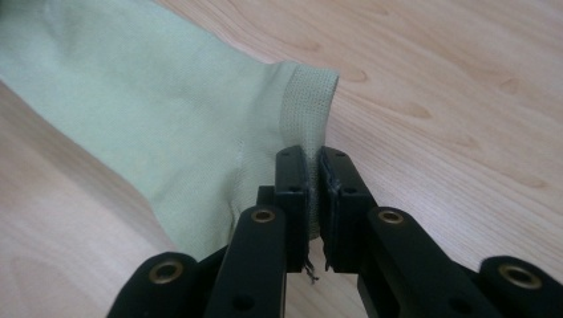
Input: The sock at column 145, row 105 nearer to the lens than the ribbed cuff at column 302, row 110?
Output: no
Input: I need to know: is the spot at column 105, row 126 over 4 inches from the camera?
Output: yes
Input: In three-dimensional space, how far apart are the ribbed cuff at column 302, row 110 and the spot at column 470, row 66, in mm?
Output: 179 millimetres
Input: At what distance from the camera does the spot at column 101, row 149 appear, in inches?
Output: 7.1 inches
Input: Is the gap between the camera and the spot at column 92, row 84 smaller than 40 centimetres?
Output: yes
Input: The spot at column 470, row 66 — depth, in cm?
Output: 21.4 centimetres
